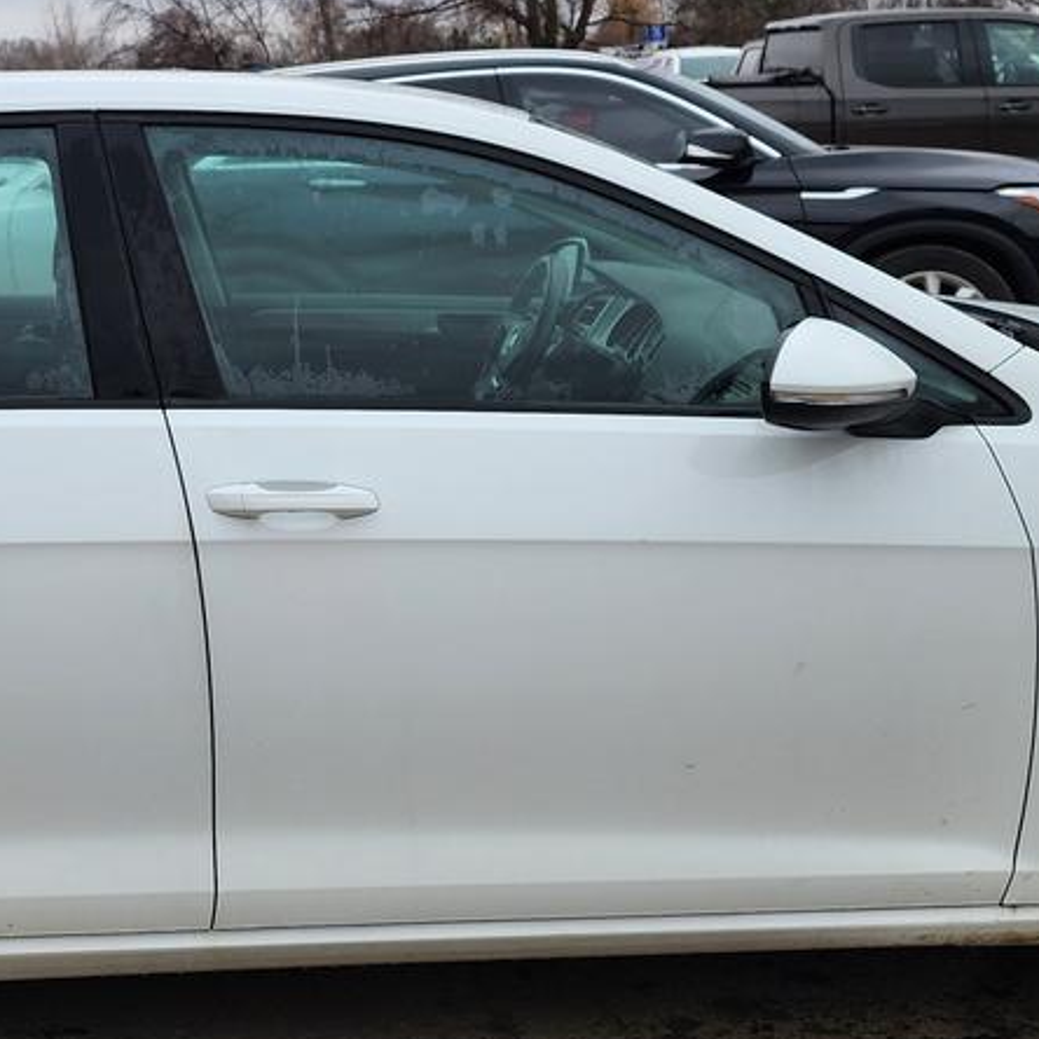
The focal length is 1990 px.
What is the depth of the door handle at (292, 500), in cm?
251.3
